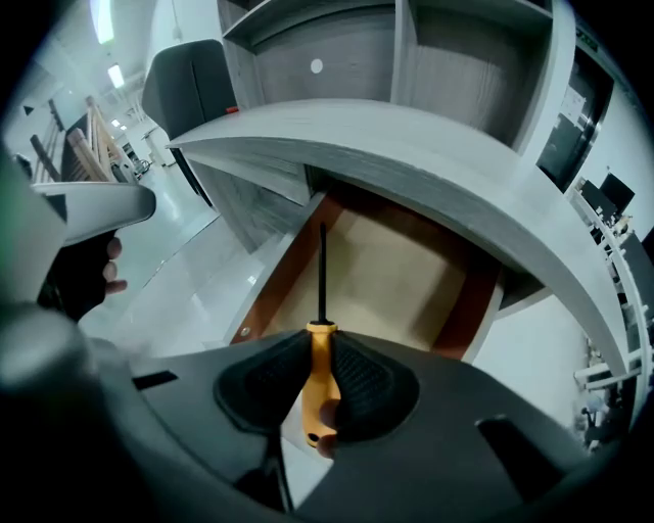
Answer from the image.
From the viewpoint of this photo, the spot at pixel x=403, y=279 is 16.2 centimeters away.
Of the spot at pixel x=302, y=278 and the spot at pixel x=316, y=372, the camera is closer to the spot at pixel x=316, y=372.
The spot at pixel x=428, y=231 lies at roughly 16.4 centimeters from the camera.
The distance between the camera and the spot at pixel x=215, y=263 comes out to 80.2 centimeters.
